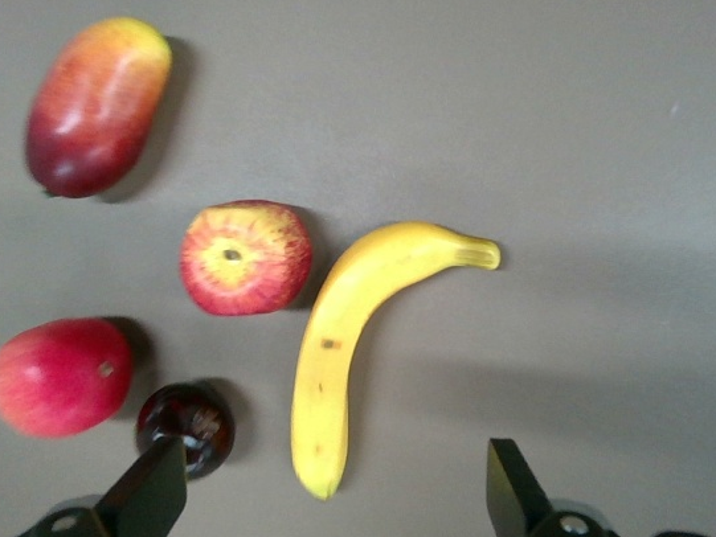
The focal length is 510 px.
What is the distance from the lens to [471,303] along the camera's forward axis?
317mm

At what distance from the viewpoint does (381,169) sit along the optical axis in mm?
321

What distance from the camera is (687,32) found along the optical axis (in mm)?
283

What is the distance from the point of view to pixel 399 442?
332 mm

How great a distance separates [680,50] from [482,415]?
0.242 metres

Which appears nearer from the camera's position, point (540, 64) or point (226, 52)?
point (540, 64)

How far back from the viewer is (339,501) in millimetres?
343

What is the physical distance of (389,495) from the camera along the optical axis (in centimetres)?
33.5

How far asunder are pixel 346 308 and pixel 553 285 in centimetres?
12.6

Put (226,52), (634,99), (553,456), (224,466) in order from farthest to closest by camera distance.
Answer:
(224,466), (226,52), (553,456), (634,99)

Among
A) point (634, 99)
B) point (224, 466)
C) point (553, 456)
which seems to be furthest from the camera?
point (224, 466)

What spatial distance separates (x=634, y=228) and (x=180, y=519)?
360 millimetres

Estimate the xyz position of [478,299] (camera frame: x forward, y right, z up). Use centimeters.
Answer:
(31.6, 7.5, -1.9)

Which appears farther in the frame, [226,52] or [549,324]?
[226,52]

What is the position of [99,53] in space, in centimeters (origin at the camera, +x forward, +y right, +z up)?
(29.9, -15.0, 12.5)

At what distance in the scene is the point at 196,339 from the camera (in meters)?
0.354

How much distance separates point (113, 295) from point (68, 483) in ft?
0.487

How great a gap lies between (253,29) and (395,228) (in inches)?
6.33

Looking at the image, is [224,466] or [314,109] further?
[224,466]

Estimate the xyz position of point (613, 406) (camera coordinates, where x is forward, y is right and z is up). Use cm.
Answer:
(30.4, 15.4, -8.4)

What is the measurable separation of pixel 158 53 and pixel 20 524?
36.2 centimetres

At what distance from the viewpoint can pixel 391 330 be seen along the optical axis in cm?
32.8

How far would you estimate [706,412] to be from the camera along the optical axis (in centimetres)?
29.5
